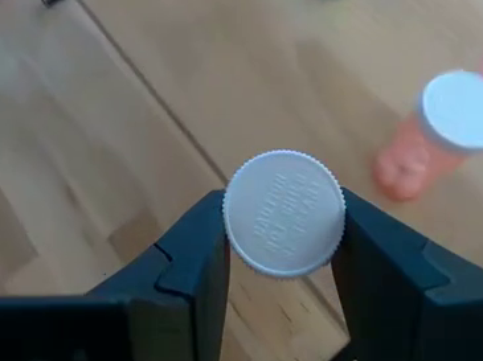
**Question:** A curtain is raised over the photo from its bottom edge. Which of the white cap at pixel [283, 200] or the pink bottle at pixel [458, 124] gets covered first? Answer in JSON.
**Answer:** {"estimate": "the white cap"}

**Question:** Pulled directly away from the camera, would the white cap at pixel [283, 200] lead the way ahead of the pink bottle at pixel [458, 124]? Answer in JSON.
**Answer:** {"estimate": "no"}

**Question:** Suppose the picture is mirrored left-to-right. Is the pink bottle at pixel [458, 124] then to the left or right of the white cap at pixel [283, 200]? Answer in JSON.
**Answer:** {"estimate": "left"}

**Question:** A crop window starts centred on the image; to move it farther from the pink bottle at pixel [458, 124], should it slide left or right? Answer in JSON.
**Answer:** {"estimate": "left"}

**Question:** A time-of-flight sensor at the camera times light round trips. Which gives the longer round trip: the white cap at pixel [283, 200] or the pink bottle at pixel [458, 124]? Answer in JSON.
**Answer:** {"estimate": "the pink bottle"}

